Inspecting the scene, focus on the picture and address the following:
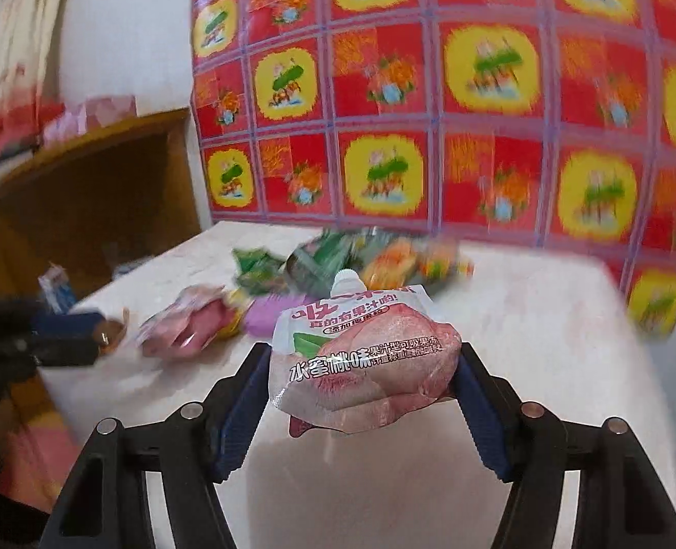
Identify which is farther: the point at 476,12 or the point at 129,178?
the point at 129,178

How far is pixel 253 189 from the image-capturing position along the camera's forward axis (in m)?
0.520

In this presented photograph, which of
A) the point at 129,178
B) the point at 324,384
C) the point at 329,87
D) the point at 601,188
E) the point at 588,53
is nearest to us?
the point at 324,384

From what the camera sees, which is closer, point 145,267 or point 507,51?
point 507,51

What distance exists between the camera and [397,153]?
1.259ft

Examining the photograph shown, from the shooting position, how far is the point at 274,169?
0.482 meters

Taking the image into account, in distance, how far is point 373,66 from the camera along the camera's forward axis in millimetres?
339

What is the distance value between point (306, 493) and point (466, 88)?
40.8cm

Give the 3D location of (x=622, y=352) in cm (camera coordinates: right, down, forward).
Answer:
(20.7, 6.1, 15.6)

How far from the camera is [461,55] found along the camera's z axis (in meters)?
0.284

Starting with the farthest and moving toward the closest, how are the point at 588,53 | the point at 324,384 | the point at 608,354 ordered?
the point at 588,53, the point at 608,354, the point at 324,384

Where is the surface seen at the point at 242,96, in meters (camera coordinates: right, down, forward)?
(-0.164, -0.291, 0.443)

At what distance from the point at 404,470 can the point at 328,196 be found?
393mm

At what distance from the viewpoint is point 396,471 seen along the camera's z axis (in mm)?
135

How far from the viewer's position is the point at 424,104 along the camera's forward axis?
0.337 m

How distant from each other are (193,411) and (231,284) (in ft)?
0.885

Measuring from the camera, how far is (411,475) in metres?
0.131

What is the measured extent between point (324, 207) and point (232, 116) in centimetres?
23.4

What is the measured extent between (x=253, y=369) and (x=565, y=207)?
1.276 ft

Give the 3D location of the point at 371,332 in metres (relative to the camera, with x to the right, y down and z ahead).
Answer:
(0.011, 0.020, 0.107)

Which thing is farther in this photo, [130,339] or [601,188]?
[601,188]

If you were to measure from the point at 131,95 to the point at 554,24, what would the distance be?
0.854 m

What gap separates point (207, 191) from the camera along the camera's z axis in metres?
0.577
